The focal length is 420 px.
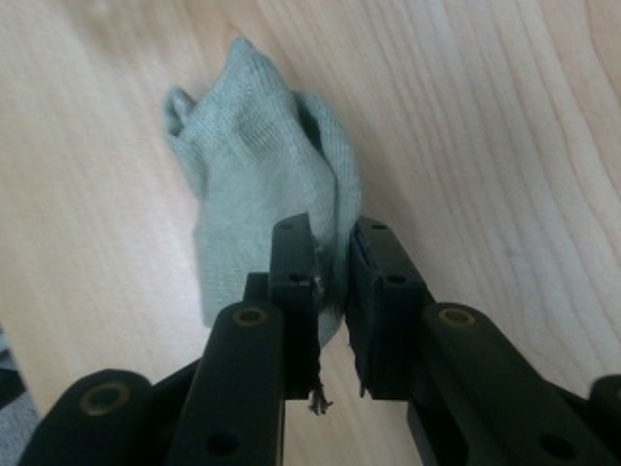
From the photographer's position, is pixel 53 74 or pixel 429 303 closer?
pixel 429 303

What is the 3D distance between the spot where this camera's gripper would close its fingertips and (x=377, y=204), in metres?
0.047

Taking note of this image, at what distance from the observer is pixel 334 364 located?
0.510ft

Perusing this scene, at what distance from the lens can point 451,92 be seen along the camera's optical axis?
0.487 feet

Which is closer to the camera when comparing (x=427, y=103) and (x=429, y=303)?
(x=429, y=303)

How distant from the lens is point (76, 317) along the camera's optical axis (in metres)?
0.155

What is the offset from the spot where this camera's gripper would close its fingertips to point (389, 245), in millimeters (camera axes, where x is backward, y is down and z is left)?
(21, -4, -14)

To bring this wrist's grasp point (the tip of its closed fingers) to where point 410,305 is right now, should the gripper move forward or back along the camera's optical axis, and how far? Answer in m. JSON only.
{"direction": "back", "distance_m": 0.035}

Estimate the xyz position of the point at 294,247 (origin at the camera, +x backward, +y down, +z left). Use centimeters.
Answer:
(-9.0, 0.3, 0.4)

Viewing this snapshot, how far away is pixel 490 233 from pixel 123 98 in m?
0.140

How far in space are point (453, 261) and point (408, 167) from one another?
37mm

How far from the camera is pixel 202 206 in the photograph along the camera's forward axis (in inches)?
5.65

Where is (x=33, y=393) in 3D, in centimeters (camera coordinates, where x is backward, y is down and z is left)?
(-15.8, 6.3, 10.8)

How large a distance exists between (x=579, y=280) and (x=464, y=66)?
85 mm

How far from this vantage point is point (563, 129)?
0.489 ft

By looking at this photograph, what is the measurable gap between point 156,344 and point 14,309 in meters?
0.057

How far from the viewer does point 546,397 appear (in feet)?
0.185

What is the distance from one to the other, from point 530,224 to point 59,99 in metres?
0.175

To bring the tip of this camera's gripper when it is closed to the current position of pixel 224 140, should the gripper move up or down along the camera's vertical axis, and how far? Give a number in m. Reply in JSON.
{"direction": "up", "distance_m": 0.035}

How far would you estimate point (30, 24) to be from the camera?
148mm

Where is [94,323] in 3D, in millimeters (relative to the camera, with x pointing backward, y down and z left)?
(-155, 34, 82)

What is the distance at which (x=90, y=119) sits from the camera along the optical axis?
150mm

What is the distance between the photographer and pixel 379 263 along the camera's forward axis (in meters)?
0.084

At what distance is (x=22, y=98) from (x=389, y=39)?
5.32 inches

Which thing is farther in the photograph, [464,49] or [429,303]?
[464,49]
